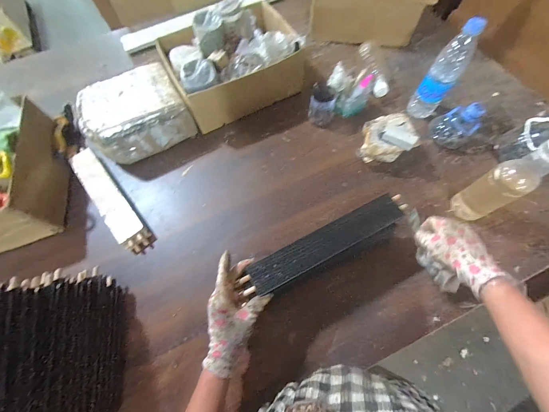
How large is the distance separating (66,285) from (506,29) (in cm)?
209.5

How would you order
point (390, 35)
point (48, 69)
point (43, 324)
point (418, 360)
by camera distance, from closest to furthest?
1. point (43, 324)
2. point (390, 35)
3. point (48, 69)
4. point (418, 360)

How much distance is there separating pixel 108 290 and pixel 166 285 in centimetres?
10.6

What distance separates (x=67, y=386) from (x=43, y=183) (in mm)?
410

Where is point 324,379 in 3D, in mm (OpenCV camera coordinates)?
(60, 208, 289)

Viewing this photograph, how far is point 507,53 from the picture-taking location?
1.32m

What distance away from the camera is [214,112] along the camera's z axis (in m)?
0.60

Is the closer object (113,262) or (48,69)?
(113,262)

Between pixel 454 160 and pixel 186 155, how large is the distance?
0.65m

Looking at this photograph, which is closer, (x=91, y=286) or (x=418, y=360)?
(x=91, y=286)

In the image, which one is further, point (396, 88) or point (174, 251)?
point (396, 88)

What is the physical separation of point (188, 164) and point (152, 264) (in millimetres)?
242

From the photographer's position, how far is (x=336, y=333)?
44.0 centimetres

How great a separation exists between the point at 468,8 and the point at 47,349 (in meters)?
2.19

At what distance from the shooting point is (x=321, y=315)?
1.490 feet

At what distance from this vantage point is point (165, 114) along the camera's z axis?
20.98 inches

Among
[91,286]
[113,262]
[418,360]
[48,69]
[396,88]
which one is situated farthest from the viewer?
[418,360]

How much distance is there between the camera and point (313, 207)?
21.33 inches

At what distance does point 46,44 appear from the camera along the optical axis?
1.84 meters

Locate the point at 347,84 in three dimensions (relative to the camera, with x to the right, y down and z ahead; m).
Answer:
(0.170, -0.285, 0.561)

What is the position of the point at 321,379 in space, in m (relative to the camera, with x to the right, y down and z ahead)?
(0.056, 0.208, 0.289)

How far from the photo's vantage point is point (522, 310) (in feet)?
0.93

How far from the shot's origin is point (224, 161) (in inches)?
23.28
